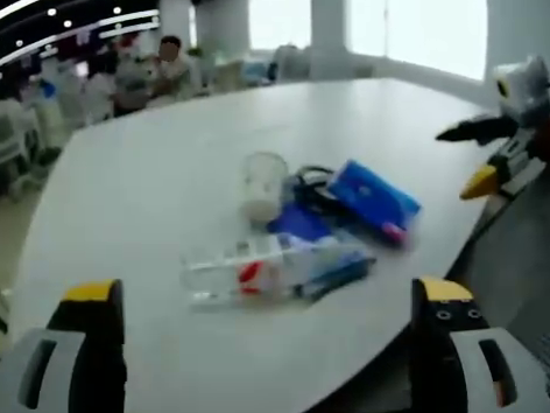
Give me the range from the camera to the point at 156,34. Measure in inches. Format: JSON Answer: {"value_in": 159.8}
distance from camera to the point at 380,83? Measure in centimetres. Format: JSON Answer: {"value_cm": 159.7}
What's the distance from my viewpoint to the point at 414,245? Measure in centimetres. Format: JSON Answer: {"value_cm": 32.3}
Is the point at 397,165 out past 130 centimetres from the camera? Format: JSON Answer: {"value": false}
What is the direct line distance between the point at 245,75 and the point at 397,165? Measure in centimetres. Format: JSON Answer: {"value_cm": 285.5}
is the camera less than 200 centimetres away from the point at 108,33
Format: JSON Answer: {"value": false}
